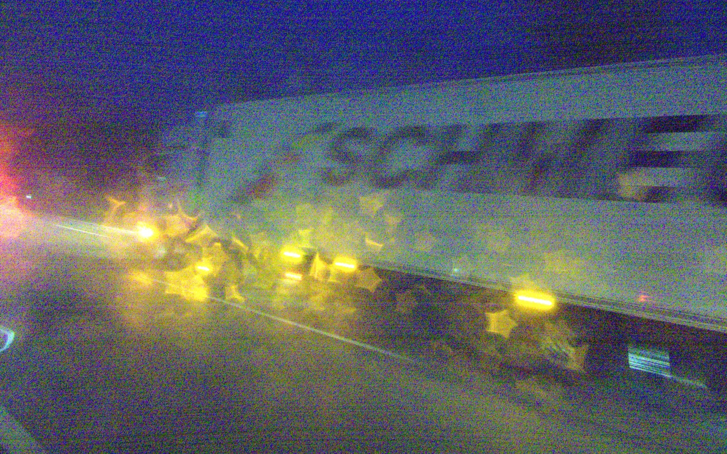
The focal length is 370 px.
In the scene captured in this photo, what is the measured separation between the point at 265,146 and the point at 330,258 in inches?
113

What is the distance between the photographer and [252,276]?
25.4 feet

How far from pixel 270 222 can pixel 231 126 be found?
3.07m

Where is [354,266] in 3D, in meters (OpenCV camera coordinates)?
(-0.17, 0.48, 6.41)

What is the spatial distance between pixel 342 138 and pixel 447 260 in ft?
9.38

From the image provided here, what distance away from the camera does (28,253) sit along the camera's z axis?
30.8 feet

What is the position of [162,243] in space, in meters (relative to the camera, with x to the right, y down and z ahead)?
(-5.15, 0.14, 9.47)

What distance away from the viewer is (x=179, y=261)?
9.06 m

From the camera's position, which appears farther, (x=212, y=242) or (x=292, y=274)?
(x=212, y=242)

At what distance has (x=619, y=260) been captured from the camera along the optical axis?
4.60 m

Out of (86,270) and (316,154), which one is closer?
(316,154)

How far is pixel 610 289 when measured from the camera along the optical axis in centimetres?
457

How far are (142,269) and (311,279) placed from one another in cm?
505

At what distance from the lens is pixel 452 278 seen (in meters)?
5.55

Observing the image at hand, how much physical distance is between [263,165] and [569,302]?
6062 millimetres

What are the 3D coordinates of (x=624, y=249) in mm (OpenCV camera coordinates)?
(3164, 151, 4556)

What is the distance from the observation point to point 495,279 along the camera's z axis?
17.2 ft

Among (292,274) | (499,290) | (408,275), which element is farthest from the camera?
(292,274)

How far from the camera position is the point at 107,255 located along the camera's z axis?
10968mm

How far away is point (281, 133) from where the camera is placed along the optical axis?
24.9 ft

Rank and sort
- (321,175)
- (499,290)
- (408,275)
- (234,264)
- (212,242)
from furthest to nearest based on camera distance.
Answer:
(212,242)
(234,264)
(321,175)
(408,275)
(499,290)

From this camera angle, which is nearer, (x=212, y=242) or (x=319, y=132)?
(x=319, y=132)

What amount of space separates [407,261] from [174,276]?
243 inches
